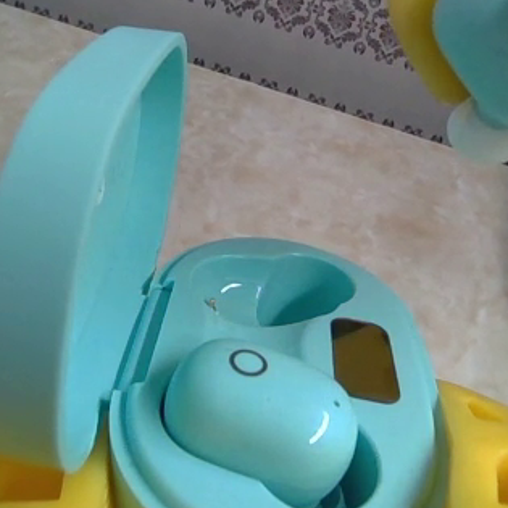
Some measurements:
How wide is the earbud from the gripper's point of view?
15 millimetres.
What is the depth value of the earbud?
70 millimetres.
what depth is the light blue charging case at
60 millimetres.
